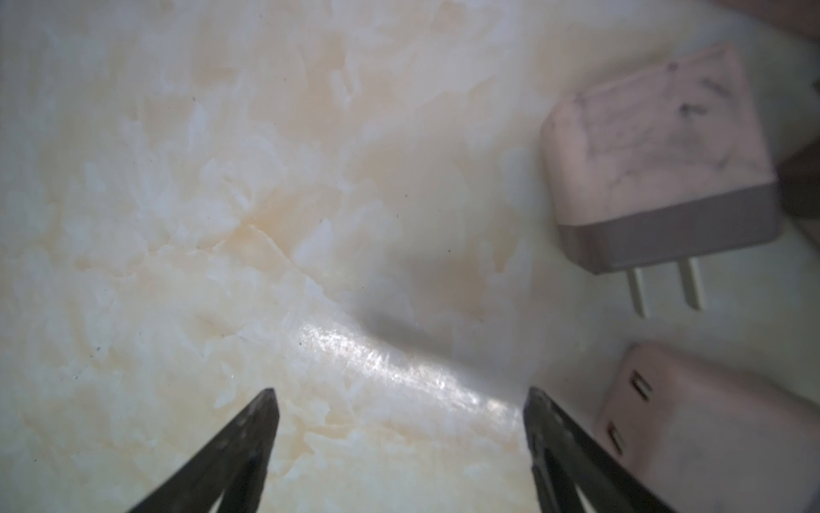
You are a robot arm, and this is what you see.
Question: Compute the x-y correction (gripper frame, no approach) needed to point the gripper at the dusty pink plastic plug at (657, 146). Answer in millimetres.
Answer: 61 millimetres to the right; 78 millimetres up.

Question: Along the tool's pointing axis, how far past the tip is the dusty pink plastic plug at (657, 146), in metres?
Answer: 0.010 metres.

